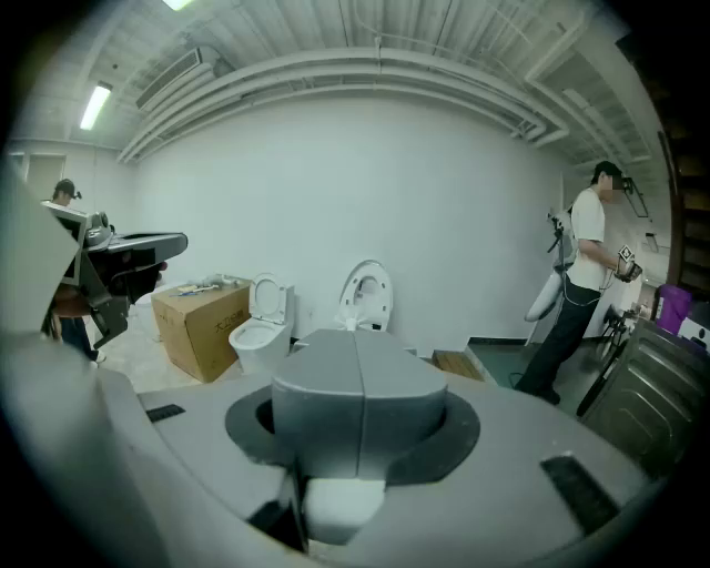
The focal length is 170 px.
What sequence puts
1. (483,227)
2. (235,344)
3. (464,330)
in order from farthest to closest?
(464,330) → (483,227) → (235,344)

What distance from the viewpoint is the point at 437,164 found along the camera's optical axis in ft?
3.792

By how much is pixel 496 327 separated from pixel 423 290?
0.915 m

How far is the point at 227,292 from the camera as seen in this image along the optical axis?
123.4cm

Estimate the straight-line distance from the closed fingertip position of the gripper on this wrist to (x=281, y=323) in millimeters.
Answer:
1430

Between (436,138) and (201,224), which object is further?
(201,224)

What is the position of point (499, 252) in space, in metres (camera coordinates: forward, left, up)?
(1.223, -1.303, 0.231)

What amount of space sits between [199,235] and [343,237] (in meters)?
1.783

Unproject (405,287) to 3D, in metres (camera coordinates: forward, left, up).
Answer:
(1.417, -0.443, -0.083)

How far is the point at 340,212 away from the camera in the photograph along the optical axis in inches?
53.11

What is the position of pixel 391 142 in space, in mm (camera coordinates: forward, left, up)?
(1164, -307, 1131)

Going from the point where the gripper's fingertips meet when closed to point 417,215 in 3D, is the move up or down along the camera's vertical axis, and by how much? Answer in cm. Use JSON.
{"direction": "up", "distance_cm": 56.1}

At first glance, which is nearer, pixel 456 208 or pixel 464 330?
pixel 456 208

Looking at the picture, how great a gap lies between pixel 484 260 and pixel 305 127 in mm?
2006

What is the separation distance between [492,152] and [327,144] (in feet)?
4.851

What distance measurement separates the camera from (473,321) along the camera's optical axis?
1380 millimetres

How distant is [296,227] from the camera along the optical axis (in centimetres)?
141.6

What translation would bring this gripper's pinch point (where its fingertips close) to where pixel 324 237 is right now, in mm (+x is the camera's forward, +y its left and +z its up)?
(1304, 248, 399)

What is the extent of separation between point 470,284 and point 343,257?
1159mm

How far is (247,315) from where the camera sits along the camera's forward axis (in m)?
1.456

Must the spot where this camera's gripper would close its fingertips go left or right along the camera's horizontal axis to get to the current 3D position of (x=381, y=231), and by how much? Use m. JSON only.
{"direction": "right", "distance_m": 0.227}

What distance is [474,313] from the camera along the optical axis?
1.364 meters

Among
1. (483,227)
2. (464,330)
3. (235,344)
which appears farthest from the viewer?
(464,330)

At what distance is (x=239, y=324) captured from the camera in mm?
1344

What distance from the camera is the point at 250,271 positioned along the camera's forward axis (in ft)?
5.076

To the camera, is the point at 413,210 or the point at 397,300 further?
the point at 397,300

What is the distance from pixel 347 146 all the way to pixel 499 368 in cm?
240.1
